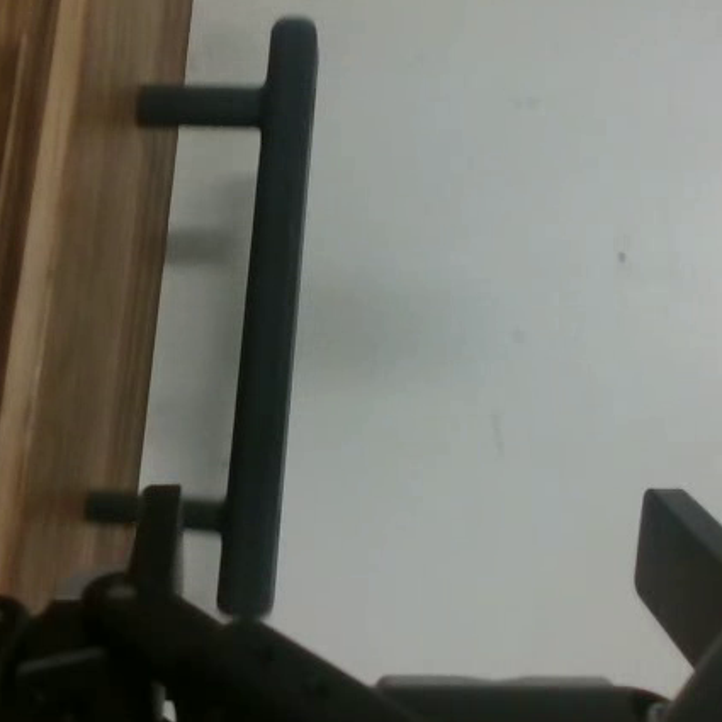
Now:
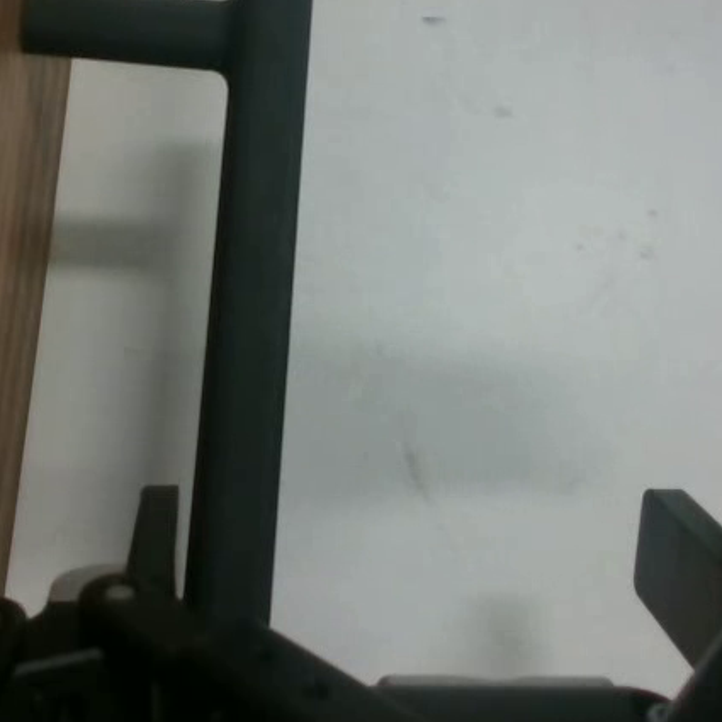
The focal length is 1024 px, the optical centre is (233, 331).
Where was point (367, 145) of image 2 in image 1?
out of view
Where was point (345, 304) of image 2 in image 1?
out of view
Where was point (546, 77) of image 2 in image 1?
out of view
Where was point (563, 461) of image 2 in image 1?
out of view
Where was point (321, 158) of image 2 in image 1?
out of view
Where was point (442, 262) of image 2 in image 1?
out of view
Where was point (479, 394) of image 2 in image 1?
out of view
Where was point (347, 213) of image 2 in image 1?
out of view
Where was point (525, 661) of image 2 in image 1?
out of view
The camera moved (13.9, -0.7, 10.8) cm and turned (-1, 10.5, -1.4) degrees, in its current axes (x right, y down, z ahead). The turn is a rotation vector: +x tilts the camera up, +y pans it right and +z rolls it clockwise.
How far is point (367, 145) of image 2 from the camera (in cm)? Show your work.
In image 1: out of view, so can't triangulate
Depth by eye ≈ 26.5 cm
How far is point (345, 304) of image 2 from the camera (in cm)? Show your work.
In image 1: out of view, so can't triangulate
Depth by eye ≈ 25.4 cm
